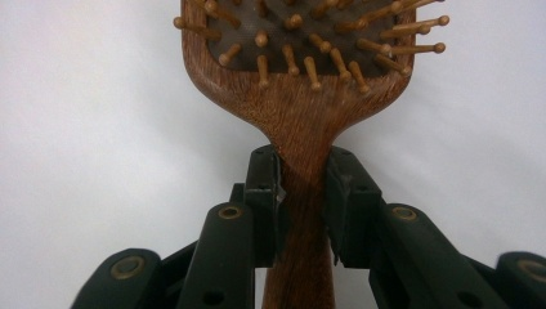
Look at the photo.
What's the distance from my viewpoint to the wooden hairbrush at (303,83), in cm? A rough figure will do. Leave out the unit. 8
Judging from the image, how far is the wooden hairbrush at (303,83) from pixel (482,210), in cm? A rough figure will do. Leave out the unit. 12
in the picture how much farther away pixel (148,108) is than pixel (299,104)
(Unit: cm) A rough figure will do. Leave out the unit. 5
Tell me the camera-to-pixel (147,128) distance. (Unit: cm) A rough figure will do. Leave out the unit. 13
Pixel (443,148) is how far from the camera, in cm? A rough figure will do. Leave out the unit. 14
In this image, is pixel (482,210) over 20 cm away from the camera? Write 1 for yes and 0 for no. 0
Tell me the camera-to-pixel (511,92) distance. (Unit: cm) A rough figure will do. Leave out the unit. 14
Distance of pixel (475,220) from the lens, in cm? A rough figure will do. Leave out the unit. 14
